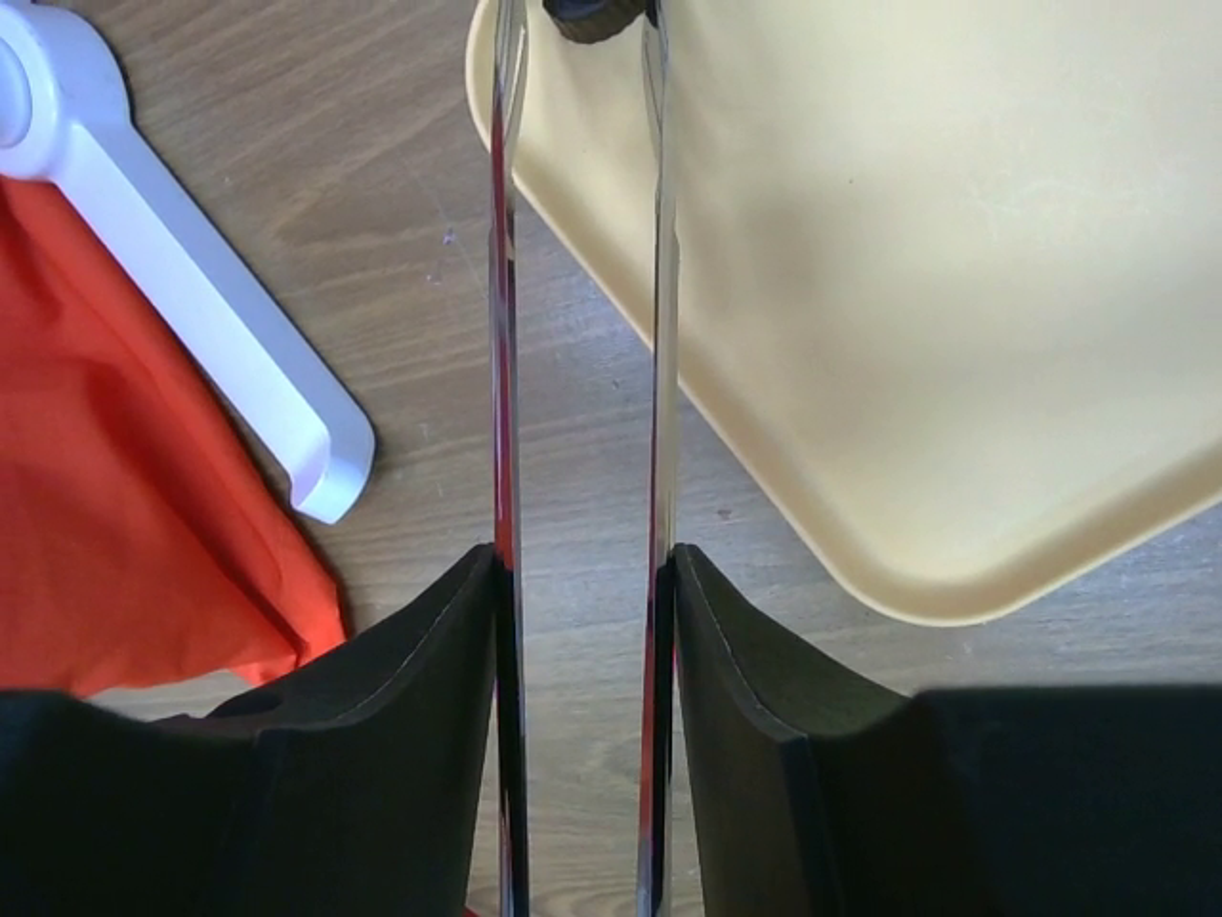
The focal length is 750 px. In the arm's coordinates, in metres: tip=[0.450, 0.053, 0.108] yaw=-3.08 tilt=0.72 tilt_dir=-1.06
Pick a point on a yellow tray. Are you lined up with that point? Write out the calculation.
Yellow tray: pixel (951, 201)
Spot straight below the gripper: (701, 460)
Error right in the picture ≈ 0.066 m
Error up in the picture ≈ 0.073 m
Picture right, in the arm's axes = (cos(yaw), sin(yaw)) = (cos(-3.08), sin(-3.08)) = (-0.998, -0.062)
Picture up, in the arm's axes = (-sin(yaw), cos(yaw)) = (0.062, -0.998)
Move = error right · picture right + error up · picture up = 0.066 · (-0.998, -0.062) + 0.073 · (0.062, -0.998) = (-0.061, -0.077) m
New position = tip + move = (0.450, 0.053) + (-0.061, -0.077) = (0.389, -0.024) m
Distance to move = √((-0.061)² + (-0.077)²) = 0.098 m
Lined up (within 0.02 m)? 0.098 ≥ 0.02, so no
